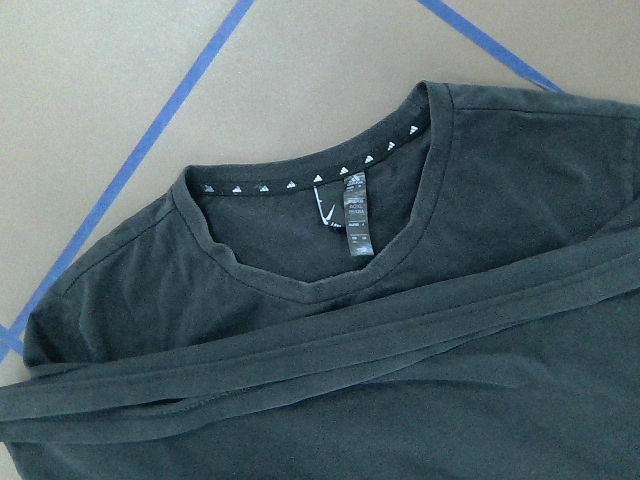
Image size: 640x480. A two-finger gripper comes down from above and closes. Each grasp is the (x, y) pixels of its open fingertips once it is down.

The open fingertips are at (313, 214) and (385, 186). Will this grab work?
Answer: No

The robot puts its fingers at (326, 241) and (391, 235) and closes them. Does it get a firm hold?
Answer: Yes

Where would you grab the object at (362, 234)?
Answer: [[321, 242], [396, 219]]

